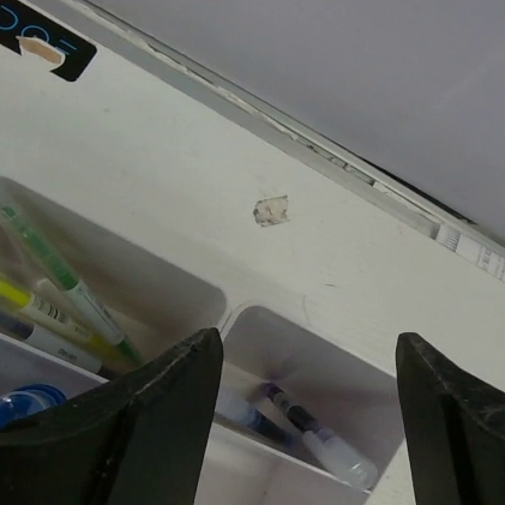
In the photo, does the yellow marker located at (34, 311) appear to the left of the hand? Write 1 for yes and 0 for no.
1
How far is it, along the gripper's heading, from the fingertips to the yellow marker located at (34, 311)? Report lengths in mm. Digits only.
32
